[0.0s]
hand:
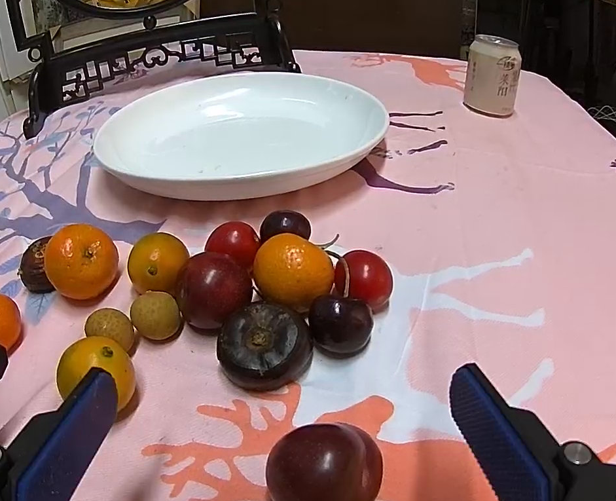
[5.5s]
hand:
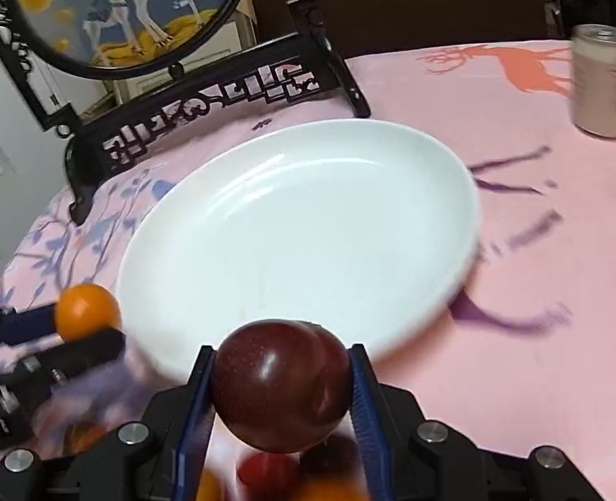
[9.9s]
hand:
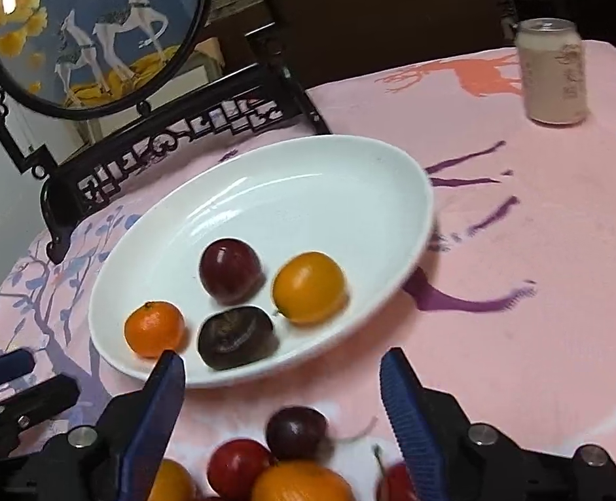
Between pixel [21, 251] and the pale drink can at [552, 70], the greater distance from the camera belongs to pixel [21, 251].
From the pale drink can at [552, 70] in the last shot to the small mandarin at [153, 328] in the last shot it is 35.9 cm.
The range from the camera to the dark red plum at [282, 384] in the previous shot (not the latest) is 9.5 cm.
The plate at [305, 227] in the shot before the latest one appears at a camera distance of 30.2 cm.
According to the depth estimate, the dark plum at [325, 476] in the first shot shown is 11.1 cm from the camera.
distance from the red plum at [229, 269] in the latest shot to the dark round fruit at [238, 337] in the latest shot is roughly 5.7 cm
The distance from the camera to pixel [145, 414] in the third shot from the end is 15.9 cm.
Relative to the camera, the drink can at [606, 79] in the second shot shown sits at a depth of 23.6 cm.
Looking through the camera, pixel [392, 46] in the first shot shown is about 108.2 cm away.
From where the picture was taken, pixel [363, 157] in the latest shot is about 31.8 cm away.
